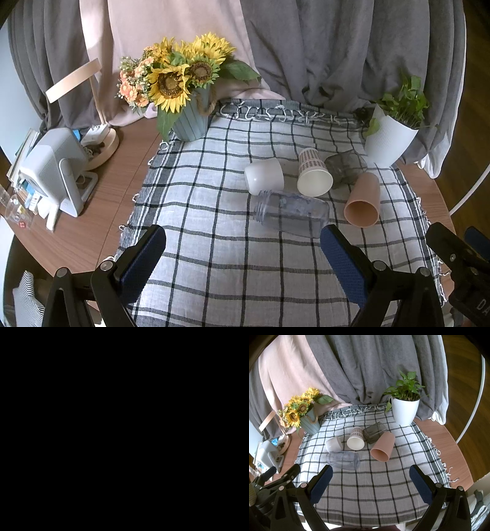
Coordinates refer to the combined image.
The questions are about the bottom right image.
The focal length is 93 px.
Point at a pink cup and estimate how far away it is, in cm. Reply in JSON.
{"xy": [383, 446], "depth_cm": 31.8}
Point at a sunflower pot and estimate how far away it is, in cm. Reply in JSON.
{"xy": [310, 424], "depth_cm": 45.4}
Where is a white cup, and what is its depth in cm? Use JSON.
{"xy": [333, 443], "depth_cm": 36.8}
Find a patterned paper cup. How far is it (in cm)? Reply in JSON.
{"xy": [356, 439], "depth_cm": 36.5}
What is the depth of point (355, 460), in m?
0.331
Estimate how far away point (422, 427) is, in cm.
45.7
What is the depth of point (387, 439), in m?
0.347
